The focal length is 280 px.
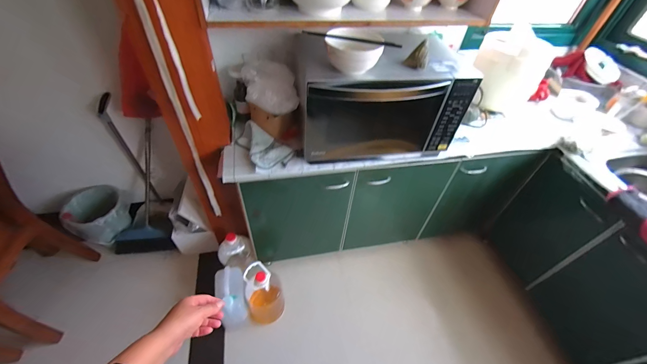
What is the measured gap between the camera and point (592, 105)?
3.771 ft

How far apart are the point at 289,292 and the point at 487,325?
3.253ft

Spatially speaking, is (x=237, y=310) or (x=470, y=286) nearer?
(x=237, y=310)

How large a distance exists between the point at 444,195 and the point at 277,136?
0.76 m

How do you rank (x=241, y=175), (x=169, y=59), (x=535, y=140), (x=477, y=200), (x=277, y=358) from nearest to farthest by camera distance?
(x=169, y=59)
(x=241, y=175)
(x=535, y=140)
(x=277, y=358)
(x=477, y=200)

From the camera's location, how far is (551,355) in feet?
4.00

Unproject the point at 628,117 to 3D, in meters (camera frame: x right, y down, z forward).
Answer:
(1.292, -0.275, 1.180)

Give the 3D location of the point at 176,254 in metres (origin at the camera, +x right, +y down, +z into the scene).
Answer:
(-0.790, 0.389, 1.497)

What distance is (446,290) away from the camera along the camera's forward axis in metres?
1.45

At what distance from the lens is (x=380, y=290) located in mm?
1354

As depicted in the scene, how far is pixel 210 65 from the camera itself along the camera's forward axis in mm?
777

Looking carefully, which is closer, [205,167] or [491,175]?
[205,167]

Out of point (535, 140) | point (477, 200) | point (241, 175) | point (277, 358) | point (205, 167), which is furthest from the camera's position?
point (477, 200)

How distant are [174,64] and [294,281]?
42.46 inches

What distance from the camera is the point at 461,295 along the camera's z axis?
1434mm

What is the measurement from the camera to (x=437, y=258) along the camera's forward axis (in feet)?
4.78

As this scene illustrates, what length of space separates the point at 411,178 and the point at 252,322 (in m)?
0.93

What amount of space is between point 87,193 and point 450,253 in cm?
192.5

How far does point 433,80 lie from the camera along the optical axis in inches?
30.07

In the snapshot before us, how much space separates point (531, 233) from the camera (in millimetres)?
1266

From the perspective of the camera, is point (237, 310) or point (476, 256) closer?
point (237, 310)

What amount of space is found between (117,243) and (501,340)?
1997 millimetres

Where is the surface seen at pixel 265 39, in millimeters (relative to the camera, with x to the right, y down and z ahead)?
(-200, -487, 953)
